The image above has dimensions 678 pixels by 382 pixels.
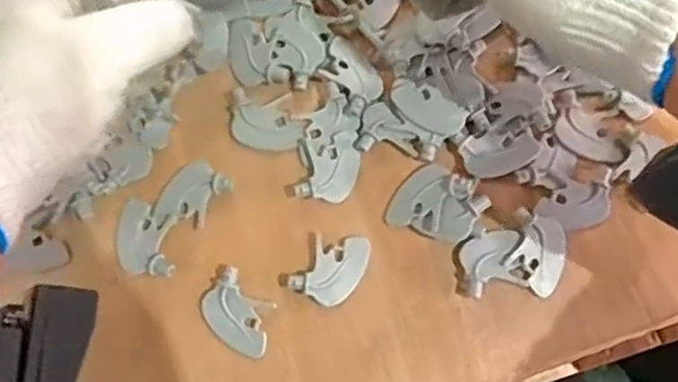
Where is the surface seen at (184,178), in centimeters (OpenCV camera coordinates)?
(-8.9, -0.7, 40.1)

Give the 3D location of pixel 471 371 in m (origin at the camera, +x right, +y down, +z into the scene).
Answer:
(0.072, 0.099, 0.383)

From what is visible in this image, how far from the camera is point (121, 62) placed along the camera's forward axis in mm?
304

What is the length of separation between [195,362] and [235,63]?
6.86 inches

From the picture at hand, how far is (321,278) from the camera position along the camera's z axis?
0.388 metres

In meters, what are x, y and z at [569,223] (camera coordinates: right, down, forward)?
(0.131, 0.019, 0.399)

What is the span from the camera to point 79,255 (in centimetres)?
39.6

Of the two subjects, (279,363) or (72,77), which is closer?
(72,77)

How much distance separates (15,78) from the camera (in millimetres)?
280

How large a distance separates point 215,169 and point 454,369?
0.572 ft

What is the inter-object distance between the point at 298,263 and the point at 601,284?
0.563 ft

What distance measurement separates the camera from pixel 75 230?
15.78 inches

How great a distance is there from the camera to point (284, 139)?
1.340 feet

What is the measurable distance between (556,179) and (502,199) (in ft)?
0.105

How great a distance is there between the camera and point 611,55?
0.976ft

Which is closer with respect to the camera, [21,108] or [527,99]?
[21,108]

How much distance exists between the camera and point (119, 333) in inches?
15.18

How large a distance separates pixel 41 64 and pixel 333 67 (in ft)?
0.575

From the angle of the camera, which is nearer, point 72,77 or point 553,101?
point 72,77

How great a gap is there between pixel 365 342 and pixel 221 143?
141 mm

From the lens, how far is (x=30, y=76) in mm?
283
